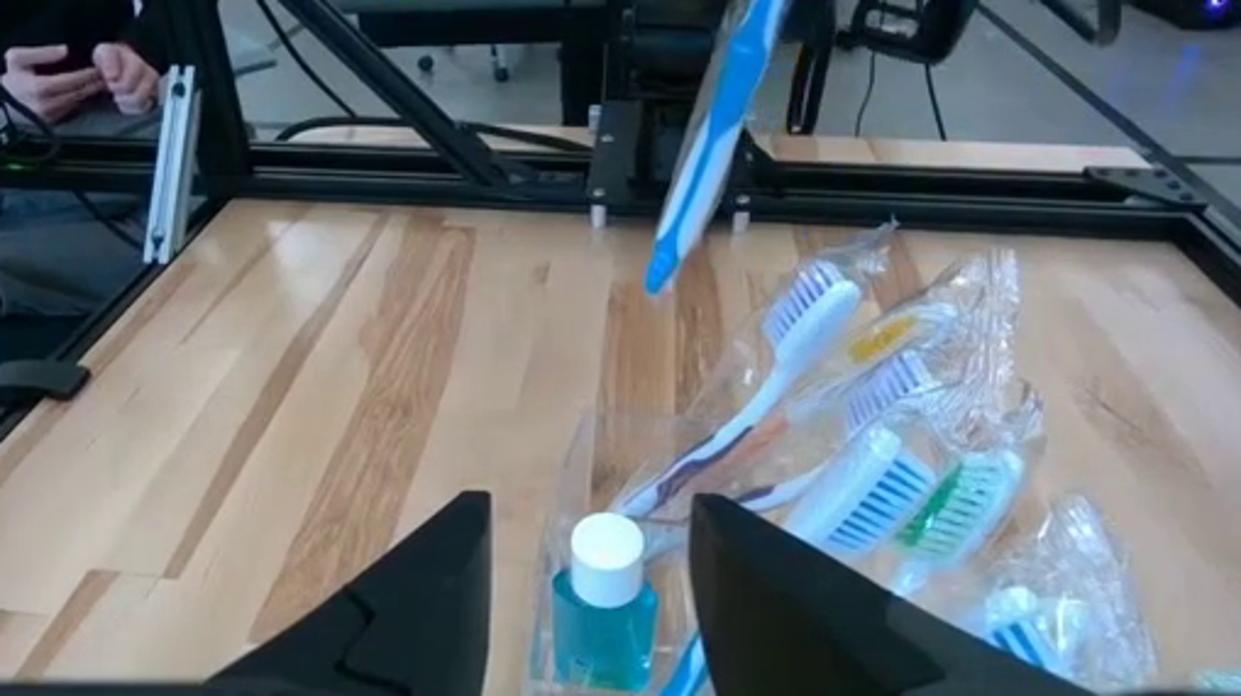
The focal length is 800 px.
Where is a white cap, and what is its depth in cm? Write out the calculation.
Pixel: (607, 550)
Endpoints: (607, 514), (607, 606)
Apparent size = 606 − 514 = 92 px
Physical size ≈ 2.8 cm
Distance = focal length × physical size ÷ apparent size = 800 × 2.8 ÷ 92 = 24.3 cm
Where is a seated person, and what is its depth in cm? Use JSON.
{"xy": [8, 272], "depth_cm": 104.0}
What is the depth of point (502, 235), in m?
0.586
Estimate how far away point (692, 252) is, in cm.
56.1
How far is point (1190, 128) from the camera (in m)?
2.859
